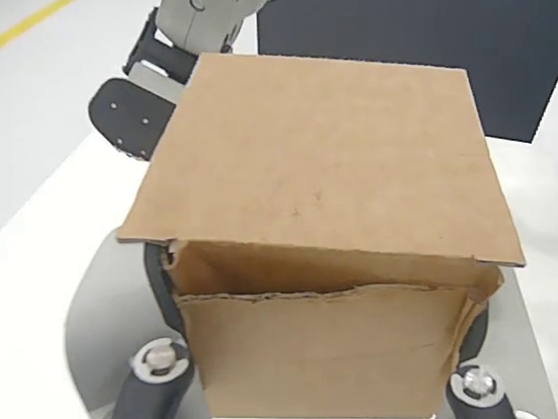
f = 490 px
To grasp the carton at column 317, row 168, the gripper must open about 82 mm.
